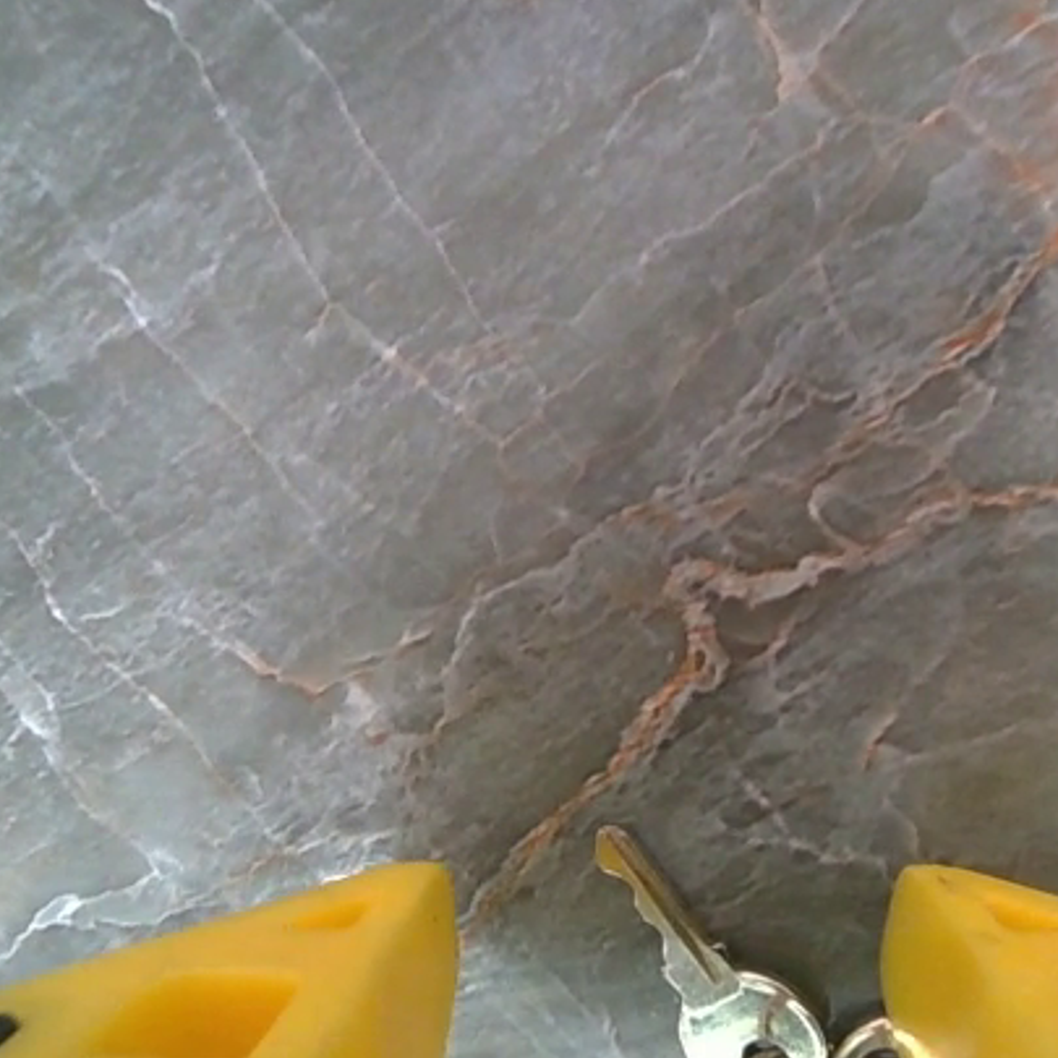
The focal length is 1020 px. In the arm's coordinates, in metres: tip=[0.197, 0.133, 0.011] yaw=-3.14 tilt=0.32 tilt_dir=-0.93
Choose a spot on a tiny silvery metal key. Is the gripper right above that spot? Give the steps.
Tiny silvery metal key: at (743, 1017)
Where the gripper would land: (678, 909)
Error right in the image ≈ 0.006 m
Error up in the image ≈ -0.010 m
Image right, in the arm's axes = (cos(yaw), sin(yaw)) = (cos(-3.14), sin(-3.14)) = (-1.000, -0.002)
Image up, in the arm's axes = (-sin(yaw), cos(yaw)) = (0.002, -1.000)
Move = error right × image right + error up × image up = 0.006 × (-1.000, -0.002) + (-0.010) × (0.002, -1.000) = (-0.006, 0.010) m
Goal = tip + move = (0.197, 0.133) + (-0.006, 0.010) = (0.191, 0.143) m
Distance to move = √((-0.006)² + 0.010²) = 0.012 m
Lined up (within 0.02 m)? 0.012 < 0.02, so yes
